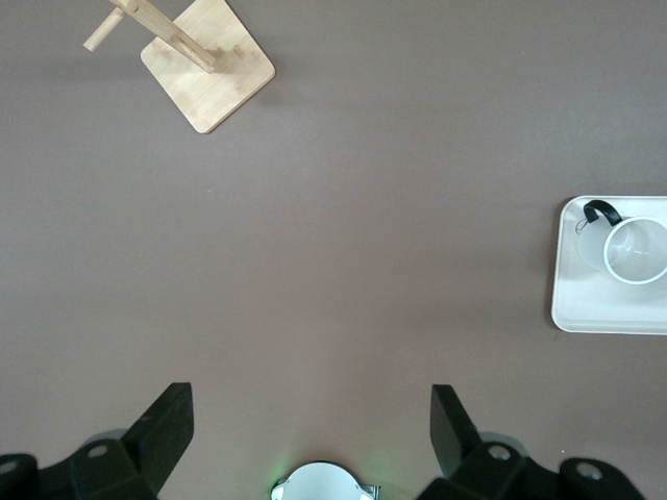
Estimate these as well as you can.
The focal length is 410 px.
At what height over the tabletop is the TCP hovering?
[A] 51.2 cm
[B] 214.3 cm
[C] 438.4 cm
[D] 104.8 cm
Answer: A
